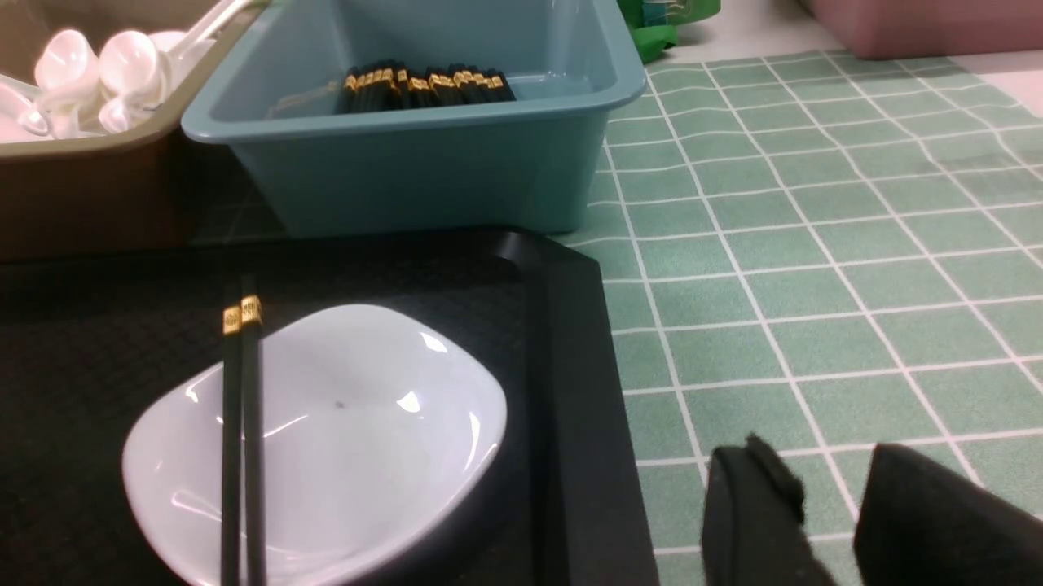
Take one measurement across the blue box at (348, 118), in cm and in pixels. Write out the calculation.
Real span ~ 21.1 cm
Endpoints: (182, 118), (608, 118)
Span in the image = 608 - 182 = 426 px
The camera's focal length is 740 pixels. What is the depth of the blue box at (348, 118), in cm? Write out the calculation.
Distance = focal length * real span / span in the image = 740 * 21.1 / 426 = 36.7 cm
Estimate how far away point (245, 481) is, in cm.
28.3
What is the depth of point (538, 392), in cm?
32.3
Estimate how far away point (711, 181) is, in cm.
46.7
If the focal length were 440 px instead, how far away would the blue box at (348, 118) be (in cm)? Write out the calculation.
Distance = focal length * real span / span in the image = 440 * 21.1 / 426 = 21.8 cm
